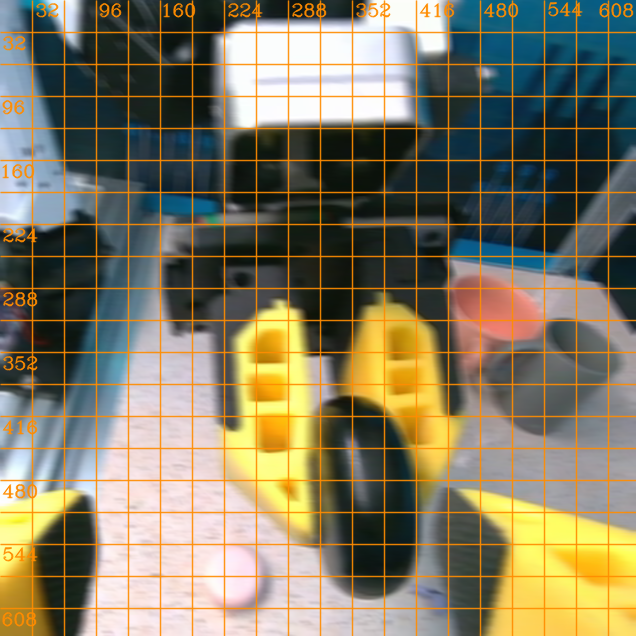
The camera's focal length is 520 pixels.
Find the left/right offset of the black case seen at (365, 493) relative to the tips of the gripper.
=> Right by 2.3 centimetres.
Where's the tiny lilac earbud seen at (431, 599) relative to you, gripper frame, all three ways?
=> Right by 14.5 centimetres; down by 33.0 centimetres; forward by 22.0 centimetres.
